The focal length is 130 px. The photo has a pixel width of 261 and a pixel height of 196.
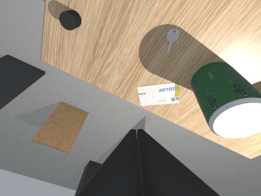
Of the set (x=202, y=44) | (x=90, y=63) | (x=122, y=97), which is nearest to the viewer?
(x=202, y=44)

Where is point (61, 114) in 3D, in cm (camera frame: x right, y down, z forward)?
(-78.1, 18.7, 152.5)

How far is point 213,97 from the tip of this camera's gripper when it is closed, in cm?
14.4

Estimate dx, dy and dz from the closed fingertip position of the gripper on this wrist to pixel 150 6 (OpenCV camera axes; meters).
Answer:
(0.025, -0.162, 0.105)

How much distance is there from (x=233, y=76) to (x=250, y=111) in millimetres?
56

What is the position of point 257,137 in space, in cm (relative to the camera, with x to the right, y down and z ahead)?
(32.3, 10.0, 34.1)

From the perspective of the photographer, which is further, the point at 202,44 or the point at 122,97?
the point at 122,97

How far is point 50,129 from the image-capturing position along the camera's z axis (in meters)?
1.36

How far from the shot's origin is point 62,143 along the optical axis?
1.32 m

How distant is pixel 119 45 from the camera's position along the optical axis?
0.24 m

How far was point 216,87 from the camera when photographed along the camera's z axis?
0.19 metres

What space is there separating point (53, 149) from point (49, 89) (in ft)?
4.56

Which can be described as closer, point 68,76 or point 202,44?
point 202,44

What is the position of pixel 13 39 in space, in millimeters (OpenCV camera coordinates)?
(-1063, -534, 1232)

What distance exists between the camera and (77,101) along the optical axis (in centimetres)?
162.6

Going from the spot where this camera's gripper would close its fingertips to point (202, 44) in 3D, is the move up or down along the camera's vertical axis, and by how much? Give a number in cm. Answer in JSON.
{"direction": "up", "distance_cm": 11.5}

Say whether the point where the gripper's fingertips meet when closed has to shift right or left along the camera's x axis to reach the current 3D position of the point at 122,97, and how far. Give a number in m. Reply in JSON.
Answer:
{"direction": "left", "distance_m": 0.023}

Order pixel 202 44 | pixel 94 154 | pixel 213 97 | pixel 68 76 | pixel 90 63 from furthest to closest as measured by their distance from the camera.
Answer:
pixel 94 154 → pixel 68 76 → pixel 90 63 → pixel 202 44 → pixel 213 97

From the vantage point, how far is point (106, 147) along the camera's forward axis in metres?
2.18

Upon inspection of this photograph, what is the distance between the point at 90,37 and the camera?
9.22 inches

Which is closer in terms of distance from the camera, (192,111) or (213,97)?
(213,97)

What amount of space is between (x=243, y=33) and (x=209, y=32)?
0.163 ft

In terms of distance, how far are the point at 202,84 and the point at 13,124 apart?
8.820 ft

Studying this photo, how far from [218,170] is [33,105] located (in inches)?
117.51

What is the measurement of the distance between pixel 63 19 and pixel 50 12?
1.54 inches

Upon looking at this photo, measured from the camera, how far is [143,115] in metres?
1.65

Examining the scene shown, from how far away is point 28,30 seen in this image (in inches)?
46.07
